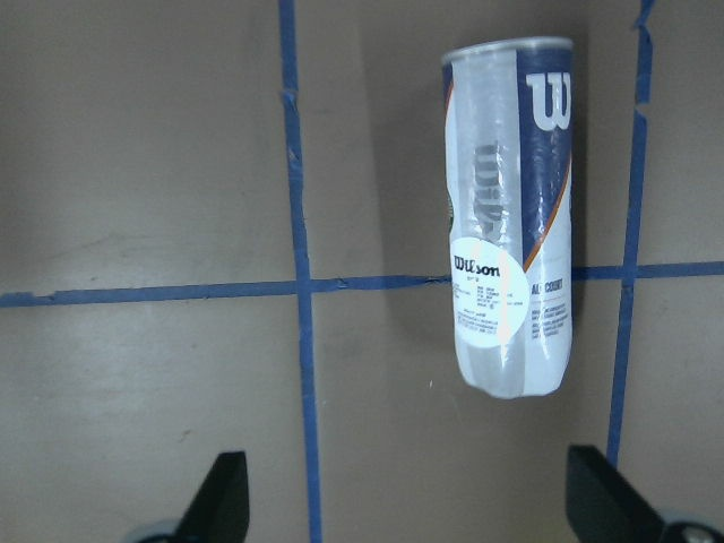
the spot at pixel 275,129 distance to camera: 34.8 cm.
distance camera to the spot at pixel 247,59: 33.8 cm.
the spot at pixel 5,93 observed depth: 33.6 cm.
distance between the spot at pixel 470,408 and the spot at pixel 33,449: 33.1 cm.
depth to the spot at pixel 356,420: 39.8 cm.
the spot at pixel 33,449 depth value: 39.2 cm.
the spot at pixel 470,408/the spot at pixel 273,24 farther from lens: The spot at pixel 470,408.
